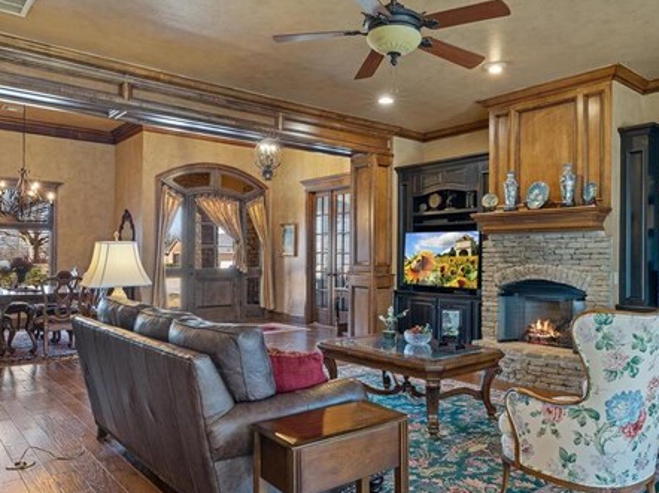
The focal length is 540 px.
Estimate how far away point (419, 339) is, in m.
4.36
